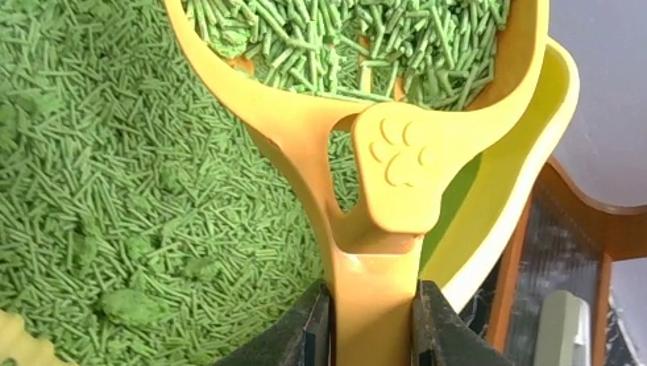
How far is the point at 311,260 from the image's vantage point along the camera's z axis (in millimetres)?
327

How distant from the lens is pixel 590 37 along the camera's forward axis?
536mm

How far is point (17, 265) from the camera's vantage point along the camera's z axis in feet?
0.788

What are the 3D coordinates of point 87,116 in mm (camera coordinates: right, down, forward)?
(-101, -28, 266)

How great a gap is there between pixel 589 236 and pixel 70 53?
19.89 inches

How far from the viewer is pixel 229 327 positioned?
11.26 inches

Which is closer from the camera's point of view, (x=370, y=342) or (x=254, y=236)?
(x=370, y=342)

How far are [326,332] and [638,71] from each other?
52.3cm

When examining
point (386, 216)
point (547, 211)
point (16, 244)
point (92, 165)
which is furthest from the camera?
point (547, 211)

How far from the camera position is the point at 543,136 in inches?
11.10

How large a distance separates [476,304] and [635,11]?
31.1 centimetres

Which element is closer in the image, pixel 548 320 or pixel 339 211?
pixel 339 211

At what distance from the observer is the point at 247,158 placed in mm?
321

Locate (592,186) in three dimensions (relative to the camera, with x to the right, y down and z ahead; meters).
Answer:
(0.297, 0.003, 0.599)

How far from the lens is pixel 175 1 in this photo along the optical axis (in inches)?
5.29

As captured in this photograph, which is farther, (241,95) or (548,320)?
(548,320)

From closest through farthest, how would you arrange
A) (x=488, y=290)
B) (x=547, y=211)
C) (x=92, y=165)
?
1. (x=92, y=165)
2. (x=488, y=290)
3. (x=547, y=211)

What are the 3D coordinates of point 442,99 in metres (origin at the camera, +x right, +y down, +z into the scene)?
(0.032, -0.023, 0.155)

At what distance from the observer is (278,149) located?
129 millimetres

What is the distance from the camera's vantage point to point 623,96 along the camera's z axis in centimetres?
54.0

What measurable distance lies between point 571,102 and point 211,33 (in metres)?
0.212

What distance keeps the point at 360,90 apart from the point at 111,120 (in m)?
0.158

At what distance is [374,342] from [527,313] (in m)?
0.412
